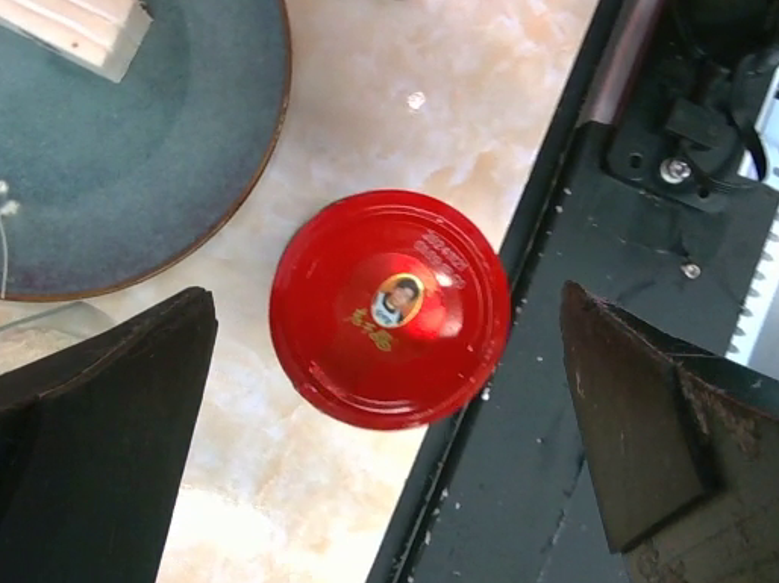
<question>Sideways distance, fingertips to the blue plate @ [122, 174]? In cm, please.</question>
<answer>12.1 cm to the left</answer>
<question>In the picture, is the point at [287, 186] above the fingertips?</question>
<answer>Yes</answer>
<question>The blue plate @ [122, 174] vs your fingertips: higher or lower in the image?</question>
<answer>Higher</answer>
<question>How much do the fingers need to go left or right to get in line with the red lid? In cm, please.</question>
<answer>0.2 cm to the right</answer>
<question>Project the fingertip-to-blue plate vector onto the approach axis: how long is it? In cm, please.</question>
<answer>Around 10.9 cm</answer>
